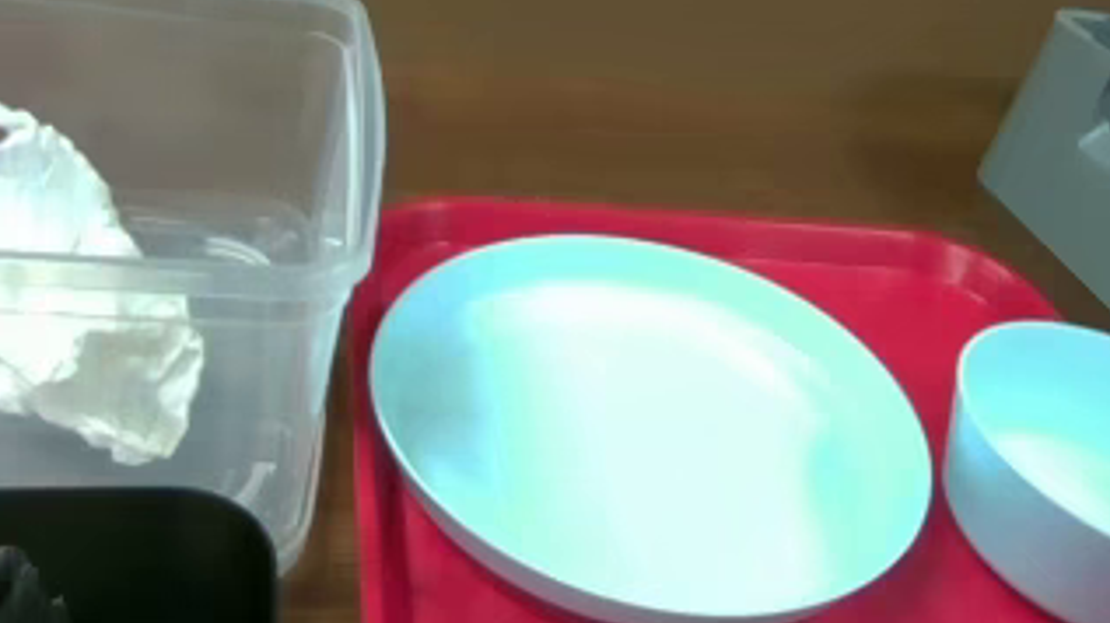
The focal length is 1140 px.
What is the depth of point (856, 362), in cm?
41.5
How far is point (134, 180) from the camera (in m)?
0.422
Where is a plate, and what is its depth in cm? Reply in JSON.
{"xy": [656, 435], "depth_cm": 38.4}
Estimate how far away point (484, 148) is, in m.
0.549
